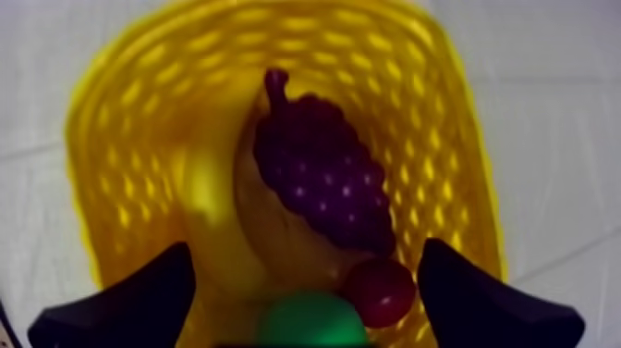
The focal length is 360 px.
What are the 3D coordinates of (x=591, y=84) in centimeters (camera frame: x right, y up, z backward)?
(30.7, 10.3, -31.3)

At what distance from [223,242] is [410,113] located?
13.7 centimetres

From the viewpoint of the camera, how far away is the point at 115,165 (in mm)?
149

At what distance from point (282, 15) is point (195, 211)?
0.408ft

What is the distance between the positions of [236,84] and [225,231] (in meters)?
0.092

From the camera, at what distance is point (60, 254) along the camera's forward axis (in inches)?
8.18

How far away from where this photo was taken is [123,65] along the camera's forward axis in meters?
0.140

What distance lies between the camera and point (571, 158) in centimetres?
29.6

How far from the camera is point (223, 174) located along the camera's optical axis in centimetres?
21.6

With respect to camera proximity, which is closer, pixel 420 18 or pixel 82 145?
pixel 82 145

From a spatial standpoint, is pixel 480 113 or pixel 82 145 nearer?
pixel 82 145

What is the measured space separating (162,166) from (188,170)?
2.1 cm

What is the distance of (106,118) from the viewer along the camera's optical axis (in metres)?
0.142

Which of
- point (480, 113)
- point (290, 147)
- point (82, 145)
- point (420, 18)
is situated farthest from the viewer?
point (480, 113)

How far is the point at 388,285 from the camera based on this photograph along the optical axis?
0.203m

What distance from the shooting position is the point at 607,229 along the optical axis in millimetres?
303

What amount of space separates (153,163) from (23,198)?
13.8cm

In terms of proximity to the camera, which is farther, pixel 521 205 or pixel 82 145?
pixel 521 205

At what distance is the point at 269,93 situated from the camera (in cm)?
21.6

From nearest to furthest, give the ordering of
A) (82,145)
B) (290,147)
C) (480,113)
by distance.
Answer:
(82,145), (290,147), (480,113)

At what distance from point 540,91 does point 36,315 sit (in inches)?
18.93

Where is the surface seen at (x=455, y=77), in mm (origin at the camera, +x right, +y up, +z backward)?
(68, 50, -168)

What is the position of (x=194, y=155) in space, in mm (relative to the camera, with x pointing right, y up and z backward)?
(-78, 13, -213)
